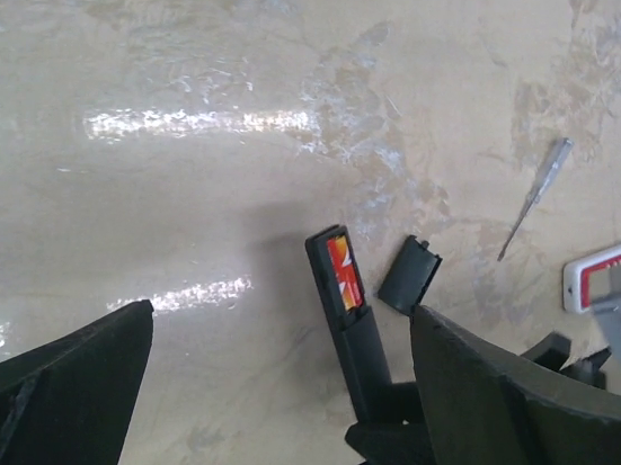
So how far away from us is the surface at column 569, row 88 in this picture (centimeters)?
42.9 centimeters.
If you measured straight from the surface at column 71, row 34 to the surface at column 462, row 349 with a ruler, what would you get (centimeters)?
24.3 centimeters.
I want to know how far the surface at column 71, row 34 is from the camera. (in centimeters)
22.8 centimeters.
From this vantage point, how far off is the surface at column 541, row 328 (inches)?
17.5 inches.
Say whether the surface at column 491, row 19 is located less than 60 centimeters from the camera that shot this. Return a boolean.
True
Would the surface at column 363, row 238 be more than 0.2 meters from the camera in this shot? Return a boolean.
True
